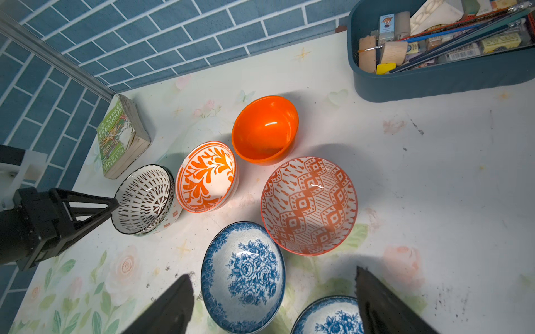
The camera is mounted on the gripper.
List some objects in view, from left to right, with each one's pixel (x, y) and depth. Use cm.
- green book: [122, 137], 44.8 cm
- orange leaf-patterned bowl: [208, 177], 34.6 cm
- blue floral bowl: [243, 278], 27.4 cm
- orange bowl: [264, 133], 34.0 cm
- red patterned bowl: [309, 204], 27.7 cm
- blue floral bowl: [335, 314], 21.6 cm
- small yellow box: [381, 69], 29.3 cm
- dark teal plastic bin: [398, 89], 27.0 cm

